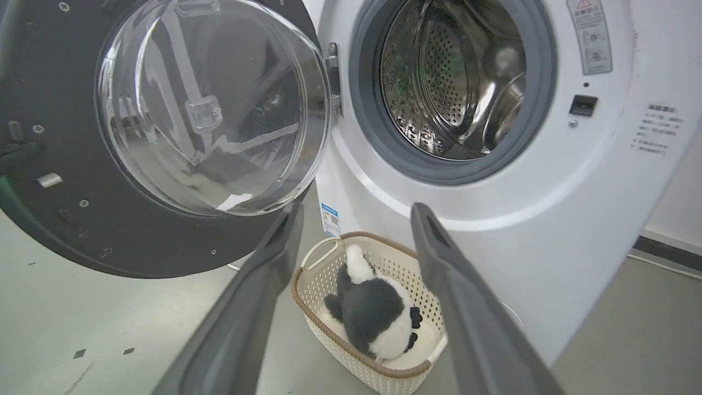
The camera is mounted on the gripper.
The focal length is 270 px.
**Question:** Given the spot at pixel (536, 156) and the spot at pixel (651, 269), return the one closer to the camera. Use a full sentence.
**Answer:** Of the spot at pixel (536, 156) and the spot at pixel (651, 269), the camera is closer to the spot at pixel (536, 156).

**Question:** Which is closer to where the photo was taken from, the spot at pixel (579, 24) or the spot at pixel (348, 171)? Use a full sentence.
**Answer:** Looking at the spot at pixel (579, 24) and the spot at pixel (348, 171), the camera sits closer to the spot at pixel (579, 24).

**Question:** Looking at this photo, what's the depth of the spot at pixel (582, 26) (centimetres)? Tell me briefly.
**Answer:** The depth of the spot at pixel (582, 26) is 26.6 centimeters.

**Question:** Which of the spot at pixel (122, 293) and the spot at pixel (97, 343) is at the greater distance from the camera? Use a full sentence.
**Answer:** Between the spot at pixel (122, 293) and the spot at pixel (97, 343), the more distant from the lens is the spot at pixel (122, 293).

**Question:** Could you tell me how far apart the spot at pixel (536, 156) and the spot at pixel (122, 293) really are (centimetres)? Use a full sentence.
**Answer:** In the real scene, the spot at pixel (536, 156) and the spot at pixel (122, 293) are separated by 100.3 centimeters, point to point.

